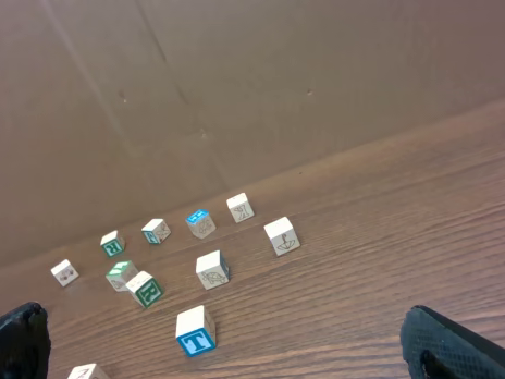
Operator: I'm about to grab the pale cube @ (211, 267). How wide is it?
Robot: 3.4 centimeters.
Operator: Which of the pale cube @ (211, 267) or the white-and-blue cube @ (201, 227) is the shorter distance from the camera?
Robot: The pale cube.
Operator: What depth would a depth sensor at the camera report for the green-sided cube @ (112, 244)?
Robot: 60.4 centimeters.
